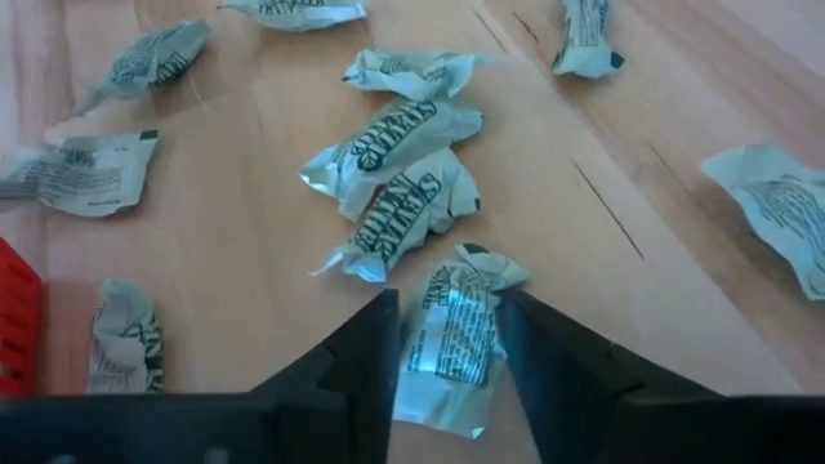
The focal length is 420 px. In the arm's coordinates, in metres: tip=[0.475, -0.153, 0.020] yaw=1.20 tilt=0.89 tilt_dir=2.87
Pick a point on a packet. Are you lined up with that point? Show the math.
Packet: pixel (414, 128)
Going straight down, the gripper lands at: (454, 309)
Gap right in the picture ≈ -0.010 m
Gap up in the picture ≈ 0.053 m
Picture right, in the arm's axes = (cos(yaw), sin(yaw)) = (cos(1.20), sin(1.20)) = (0.362, 0.932)
Picture up, in the arm's axes = (-sin(yaw), cos(yaw)) = (-0.932, 0.362)
Move = gap right * picture right + gap up * picture up = -0.010 * (0.362, 0.932) + 0.053 * (-0.932, 0.362) = (-0.053, 0.010) m
Target = tip + move = (0.475, -0.153) + (-0.053, 0.010) = (0.422, -0.143) m
Distance to move = sqrt((-0.053)^2 + 0.010^2) = 0.054 m
Lined up (within 0.02 m)? 0.054 >= 0.02, so no
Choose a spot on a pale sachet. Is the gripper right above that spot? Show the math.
Pale sachet: pixel (428, 195)
Going straight down, the gripper lands at: (454, 309)
Gap right in the picture ≈ -0.006 m
Gap up in the picture ≈ 0.031 m
Picture right, in the arm's axes = (cos(yaw), sin(yaw)) = (cos(1.20), sin(1.20)) = (0.362, 0.932)
Picture up, in the arm's axes = (-sin(yaw), cos(yaw)) = (-0.932, 0.362)
Move = gap right * picture right + gap up * picture up = -0.006 * (0.362, 0.932) + 0.031 * (-0.932, 0.362) = (-0.031, 0.006) m
Target = tip + move = (0.475, -0.153) + (-0.031, 0.006) = (0.444, -0.147) m
Distance to move = sqrt((-0.031)^2 + 0.006^2) = 0.032 m
Lined up (within 0.02 m)? 0.032 >= 0.02, so no
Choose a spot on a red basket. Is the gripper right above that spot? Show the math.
Red basket: pixel (21, 285)
Going straight down, the gripper lands at: (454, 309)
Gap right in the picture ≈ -0.114 m
Gap up in the picture ≈ 0.005 m
Picture right, in the arm's axes = (cos(yaw), sin(yaw)) = (cos(1.20), sin(1.20)) = (0.362, 0.932)
Picture up, in the arm's axes = (-sin(yaw), cos(yaw)) = (-0.932, 0.362)
Move = gap right * picture right + gap up * picture up = -0.114 * (0.362, 0.932) + 0.005 * (-0.932, 0.362) = (-0.046, -0.104) m
Target = tip + move = (0.475, -0.153) + (-0.046, -0.104) = (0.429, -0.257) m
Distance to move = sqrt((-0.046)^2 + (-0.104)^2) = 0.114 m
Lined up (within 0.02 m)? 0.114 >= 0.02, so no
